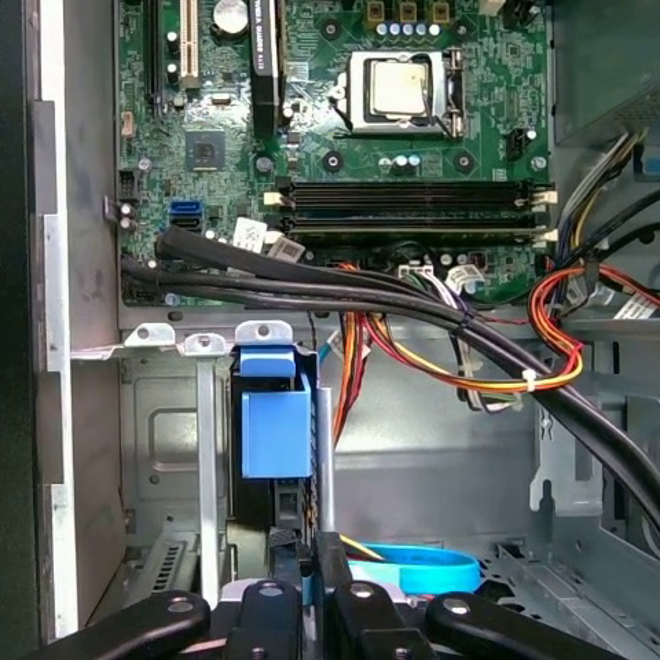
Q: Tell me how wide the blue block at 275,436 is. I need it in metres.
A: Approx. 0.020m
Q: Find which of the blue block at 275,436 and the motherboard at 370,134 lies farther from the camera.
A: The motherboard
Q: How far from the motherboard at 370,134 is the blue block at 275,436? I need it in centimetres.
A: Approx. 20.8cm
